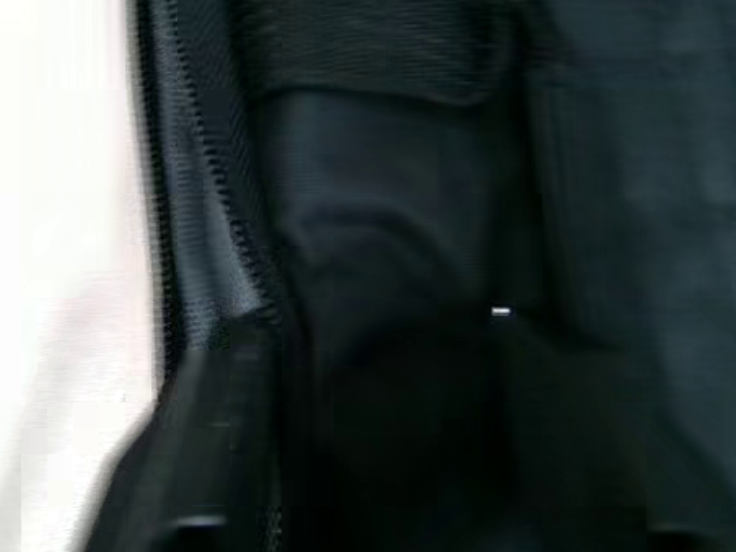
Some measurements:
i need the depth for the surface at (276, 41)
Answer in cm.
approx. 10.6 cm
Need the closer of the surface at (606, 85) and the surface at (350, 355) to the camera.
the surface at (350, 355)
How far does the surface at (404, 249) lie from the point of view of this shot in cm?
approx. 10.3 cm
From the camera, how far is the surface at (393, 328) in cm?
approx. 9.7 cm
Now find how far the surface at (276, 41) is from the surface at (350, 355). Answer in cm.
approx. 5.4 cm
